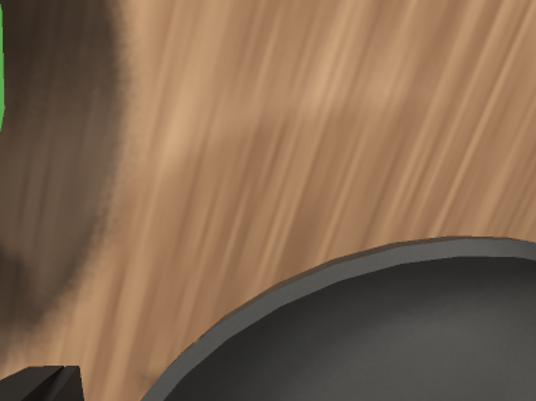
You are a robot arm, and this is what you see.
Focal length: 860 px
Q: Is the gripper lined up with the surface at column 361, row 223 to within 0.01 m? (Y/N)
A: N.
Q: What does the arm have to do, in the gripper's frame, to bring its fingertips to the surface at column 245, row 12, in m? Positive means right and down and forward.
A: -0.020, -0.058, +0.010
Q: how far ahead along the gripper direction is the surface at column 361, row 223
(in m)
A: 0.025
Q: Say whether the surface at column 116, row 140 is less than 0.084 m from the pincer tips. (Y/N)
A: Y.
